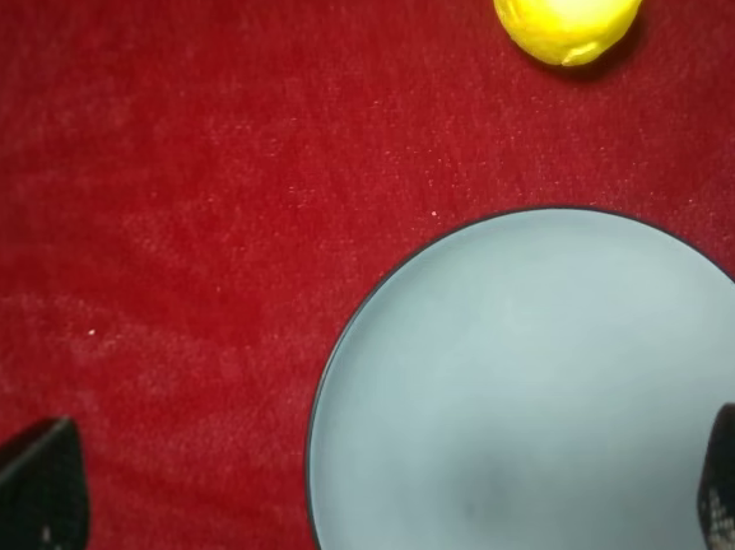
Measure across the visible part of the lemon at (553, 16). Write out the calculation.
True span ≈ 6.0 cm
Endpoints: (498, 16), (635, 16)
Span in pixels = 635 - 498 = 137 px
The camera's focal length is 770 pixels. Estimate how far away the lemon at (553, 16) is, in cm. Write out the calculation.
Depth = focal length * true span / span in pixels = 770 * 6.0 / 137 = 33.7 cm
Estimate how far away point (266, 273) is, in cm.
35.6
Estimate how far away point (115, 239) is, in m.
0.354
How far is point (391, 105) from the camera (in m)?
0.370
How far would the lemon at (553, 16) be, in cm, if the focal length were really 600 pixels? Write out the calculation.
Depth = focal length * true span / span in pixels = 600 * 6.0 / 137 = 26.3 cm
